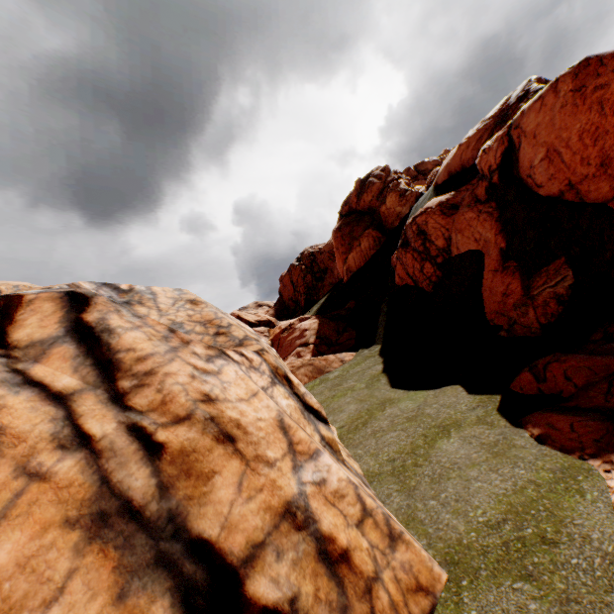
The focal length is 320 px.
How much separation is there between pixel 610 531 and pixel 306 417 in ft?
17.1

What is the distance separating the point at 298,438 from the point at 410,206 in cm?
2684

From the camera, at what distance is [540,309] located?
445 inches

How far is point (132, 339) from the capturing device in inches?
206

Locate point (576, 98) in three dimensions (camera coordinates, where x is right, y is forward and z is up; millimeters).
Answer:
(8756, 10333, 6770)

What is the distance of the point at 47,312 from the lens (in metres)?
4.96

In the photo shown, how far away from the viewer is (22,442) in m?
3.53

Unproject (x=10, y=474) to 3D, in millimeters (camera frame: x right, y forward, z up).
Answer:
(-3100, 3291, -1753)

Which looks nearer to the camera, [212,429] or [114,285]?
[212,429]

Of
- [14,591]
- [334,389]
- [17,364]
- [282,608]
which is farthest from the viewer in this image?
[334,389]

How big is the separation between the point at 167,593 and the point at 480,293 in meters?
14.3

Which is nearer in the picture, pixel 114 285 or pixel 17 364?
pixel 17 364

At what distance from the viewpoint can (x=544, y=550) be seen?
4.86 m

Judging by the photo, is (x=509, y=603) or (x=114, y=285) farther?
(x=114, y=285)

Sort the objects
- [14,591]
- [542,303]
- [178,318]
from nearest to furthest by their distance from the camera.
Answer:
[14,591], [178,318], [542,303]

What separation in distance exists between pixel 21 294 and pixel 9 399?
7.19 ft

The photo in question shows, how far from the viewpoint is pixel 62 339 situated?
4791mm

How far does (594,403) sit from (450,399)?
12.3ft

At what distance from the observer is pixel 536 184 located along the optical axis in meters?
12.3

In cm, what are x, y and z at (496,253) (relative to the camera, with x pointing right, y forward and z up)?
(798, 1342, 228)

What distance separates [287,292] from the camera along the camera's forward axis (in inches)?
2283

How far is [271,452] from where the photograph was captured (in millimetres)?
5174

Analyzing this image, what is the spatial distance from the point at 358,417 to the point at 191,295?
281 inches
